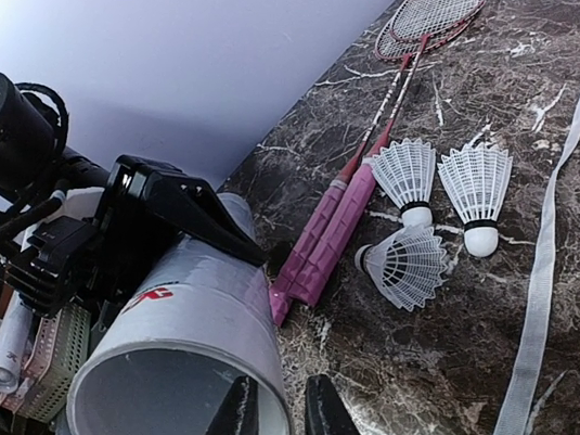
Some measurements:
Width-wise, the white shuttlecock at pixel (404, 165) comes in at 5.0 cm.
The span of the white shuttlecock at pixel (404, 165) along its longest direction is 7.3 cm.
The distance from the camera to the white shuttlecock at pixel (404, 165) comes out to 31.0 cm.
